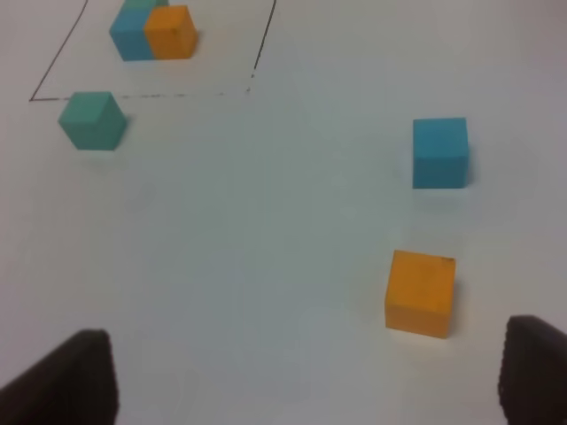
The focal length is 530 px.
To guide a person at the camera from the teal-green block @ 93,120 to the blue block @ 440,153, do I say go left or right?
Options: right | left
right
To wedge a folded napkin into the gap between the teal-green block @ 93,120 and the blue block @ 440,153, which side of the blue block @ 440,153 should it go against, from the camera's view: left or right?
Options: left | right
left
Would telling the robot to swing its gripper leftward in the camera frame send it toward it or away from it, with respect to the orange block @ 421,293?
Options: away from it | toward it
away from it
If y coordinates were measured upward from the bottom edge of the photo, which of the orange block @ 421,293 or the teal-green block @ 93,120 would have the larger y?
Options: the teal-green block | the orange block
the teal-green block
